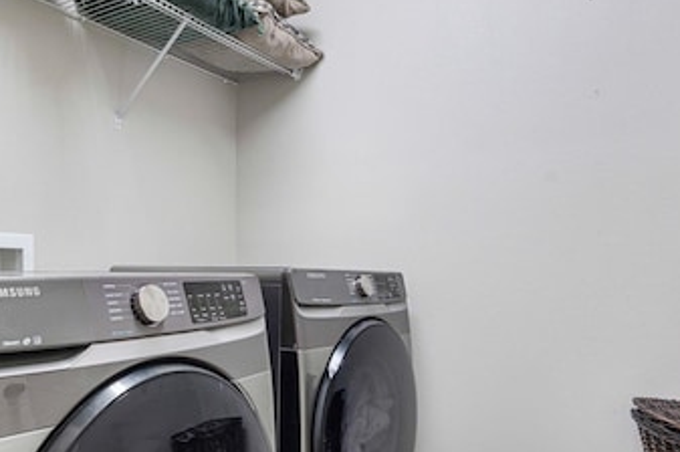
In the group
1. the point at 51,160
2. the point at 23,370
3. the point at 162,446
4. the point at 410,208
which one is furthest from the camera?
the point at 410,208

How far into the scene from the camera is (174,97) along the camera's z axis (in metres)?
2.01

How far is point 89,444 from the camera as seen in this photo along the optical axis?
2.27 ft

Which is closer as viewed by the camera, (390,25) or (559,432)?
(559,432)

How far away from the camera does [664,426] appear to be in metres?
1.36

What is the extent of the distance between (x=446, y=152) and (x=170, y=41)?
93 centimetres

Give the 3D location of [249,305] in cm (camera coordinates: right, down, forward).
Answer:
(-17, 15, 106)

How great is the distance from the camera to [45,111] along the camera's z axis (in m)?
1.54

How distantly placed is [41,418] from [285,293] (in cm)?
69

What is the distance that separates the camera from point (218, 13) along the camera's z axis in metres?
1.67

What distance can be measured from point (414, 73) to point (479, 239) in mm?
604

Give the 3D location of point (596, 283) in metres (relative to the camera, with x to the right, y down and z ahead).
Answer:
(0.73, 0.17, 1.73)

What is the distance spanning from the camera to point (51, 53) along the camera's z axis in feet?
5.14

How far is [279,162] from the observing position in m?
2.24

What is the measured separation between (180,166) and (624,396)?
1.56 metres

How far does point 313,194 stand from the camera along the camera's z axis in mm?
2156

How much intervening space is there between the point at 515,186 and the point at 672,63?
19.9 inches

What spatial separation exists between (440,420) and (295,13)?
1459 millimetres

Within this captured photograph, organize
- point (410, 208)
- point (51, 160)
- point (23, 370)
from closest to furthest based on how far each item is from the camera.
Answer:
1. point (23, 370)
2. point (51, 160)
3. point (410, 208)

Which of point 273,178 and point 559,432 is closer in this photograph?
point 559,432

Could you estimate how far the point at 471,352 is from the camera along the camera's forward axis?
1864 millimetres

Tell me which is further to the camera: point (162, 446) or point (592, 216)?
point (592, 216)

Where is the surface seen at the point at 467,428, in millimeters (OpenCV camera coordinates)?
(401, 656, 1848)
